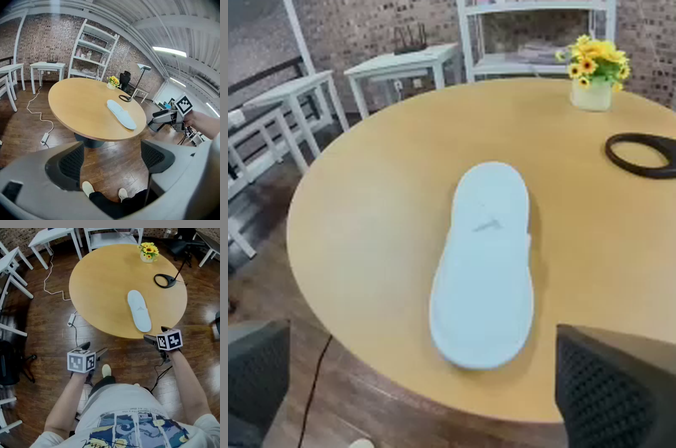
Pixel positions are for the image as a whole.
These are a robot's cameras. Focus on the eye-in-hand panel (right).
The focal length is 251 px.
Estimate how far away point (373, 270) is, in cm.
32.2
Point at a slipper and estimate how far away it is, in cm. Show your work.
Location: (485, 262)
Opposite edges: (438, 267), (529, 267)
Apparent size = 529 - 438 = 91 px
True size ≈ 9.9 cm
Distance = focal length * true size / apparent size = 251 * 9.9 / 91 = 27.3 cm
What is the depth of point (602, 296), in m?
0.233
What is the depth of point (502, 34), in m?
1.971
